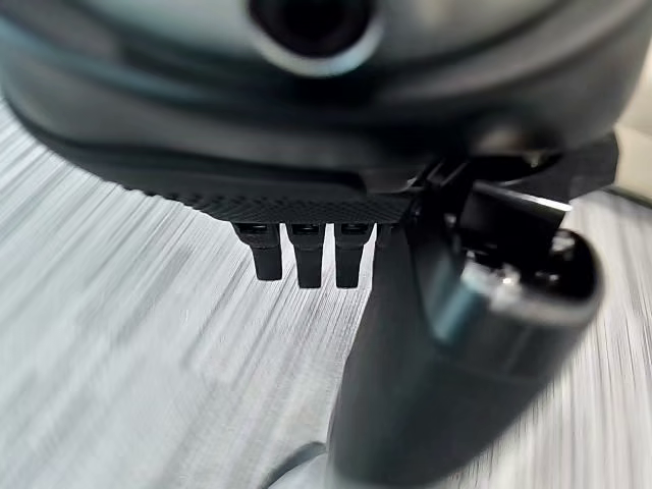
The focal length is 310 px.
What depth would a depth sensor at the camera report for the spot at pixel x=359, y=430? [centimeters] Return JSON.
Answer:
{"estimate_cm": 7}
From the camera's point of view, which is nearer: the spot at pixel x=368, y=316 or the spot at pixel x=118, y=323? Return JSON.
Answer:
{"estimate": "spot at pixel x=368, y=316"}
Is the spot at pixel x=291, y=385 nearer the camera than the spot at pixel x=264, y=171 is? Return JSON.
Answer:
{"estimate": false}
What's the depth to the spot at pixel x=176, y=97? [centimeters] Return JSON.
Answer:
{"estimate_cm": 5}
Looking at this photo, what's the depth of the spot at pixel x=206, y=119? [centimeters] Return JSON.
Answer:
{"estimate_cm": 5}
